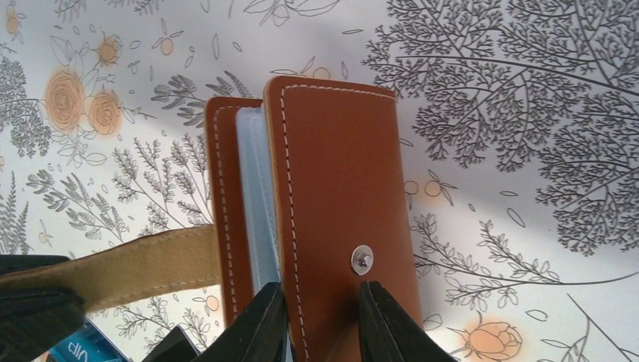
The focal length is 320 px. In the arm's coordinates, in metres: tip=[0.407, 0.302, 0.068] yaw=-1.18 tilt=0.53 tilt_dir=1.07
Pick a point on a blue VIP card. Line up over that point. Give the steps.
Blue VIP card: at (85, 347)
Where the gripper would land: (327, 298)
Offset right in the picture ≈ -0.210 m
Offset up in the picture ≈ -0.089 m
Picture right, in the arm's axes = (cos(yaw), sin(yaw)) = (cos(-1.18), sin(-1.18)) = (0.381, -0.925)
Picture up, in the arm's axes = (-sin(yaw), cos(yaw)) = (0.925, 0.381)
Move = offset right × picture right + offset up × picture up = -0.210 × (0.381, -0.925) + (-0.089) × (0.925, 0.381) = (-0.162, 0.160) m
New position = tip + move = (0.407, 0.302) + (-0.162, 0.160) = (0.245, 0.462) m
Length of the move = √((-0.162)² + 0.160²) = 0.228 m
Already lined up (within 0.02 m)? 0.228 ≥ 0.02, so no
